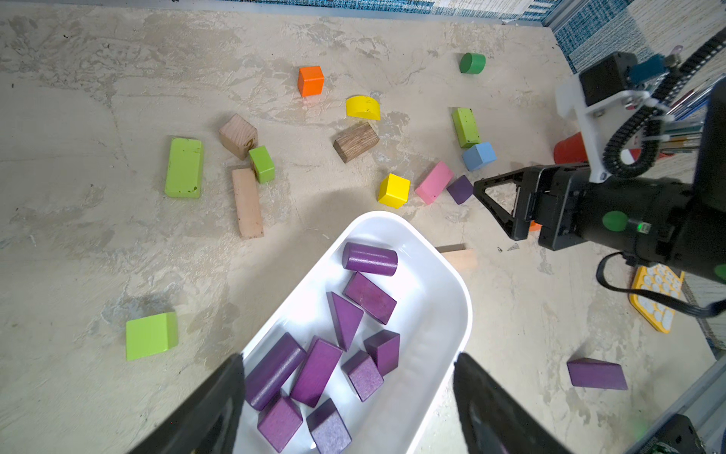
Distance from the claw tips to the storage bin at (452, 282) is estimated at 0.21 m.
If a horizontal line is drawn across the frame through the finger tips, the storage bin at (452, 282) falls above it.
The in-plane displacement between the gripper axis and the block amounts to 0.32 m to the right and 0.23 m down.
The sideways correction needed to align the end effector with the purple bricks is 0.02 m to the right.
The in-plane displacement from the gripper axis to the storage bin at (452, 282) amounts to 0.11 m to the right and 0.09 m down.
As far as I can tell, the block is 0.33 m from the camera.
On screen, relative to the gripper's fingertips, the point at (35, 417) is lower.
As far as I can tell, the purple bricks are 0.29 m from the camera.
